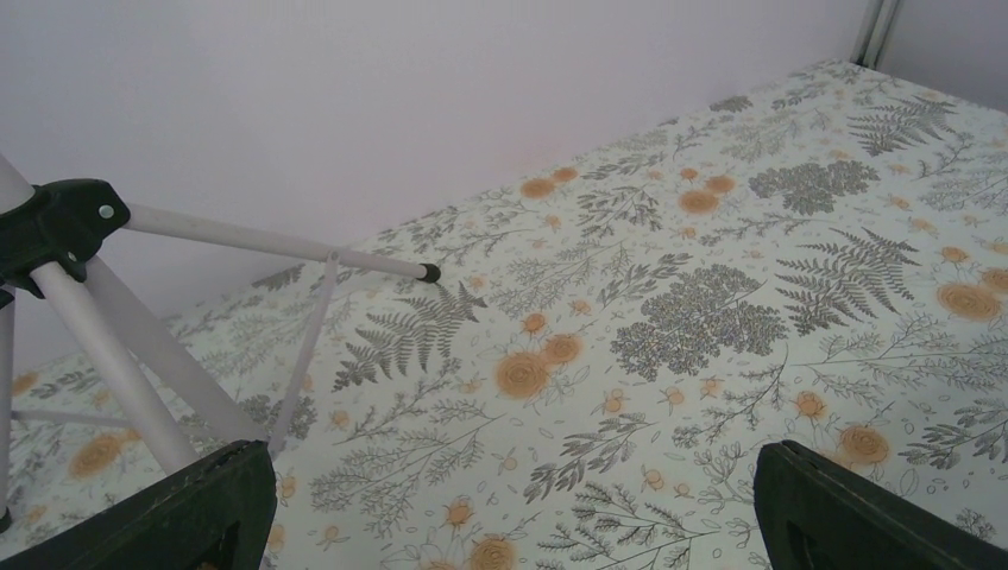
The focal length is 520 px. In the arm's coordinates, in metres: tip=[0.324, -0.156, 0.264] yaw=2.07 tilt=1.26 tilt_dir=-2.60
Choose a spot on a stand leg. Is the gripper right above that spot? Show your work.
Stand leg: at (68, 297)
Spot straight below the gripper: below the picture
Error right in the picture ≈ -0.184 m
Error up in the picture ≈ 0.098 m
Picture right, in the arm's axes = (cos(yaw), sin(yaw)) = (cos(2.07), sin(2.07)) = (-0.479, 0.878)
Picture up, in the arm's axes = (-sin(yaw), cos(yaw)) = (-0.878, -0.479)
Move = error right × picture right + error up × picture up = -0.184 × (-0.479, 0.878) + 0.098 × (-0.878, -0.479) = (0.002, -0.208) m
Goal = tip + move = (0.324, -0.156) + (0.002, -0.208) = (0.326, -0.364) m
Distance to move = √(0.002² + (-0.208)²) = 0.208 m
Lined up (within 0.02 m)? 0.208 ≥ 0.02, so no
